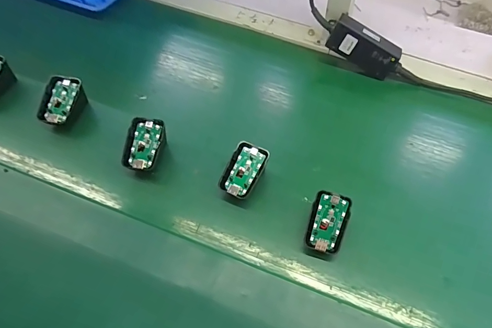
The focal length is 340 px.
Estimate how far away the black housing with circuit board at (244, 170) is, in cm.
43.9
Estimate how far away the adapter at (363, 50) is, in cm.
55.4
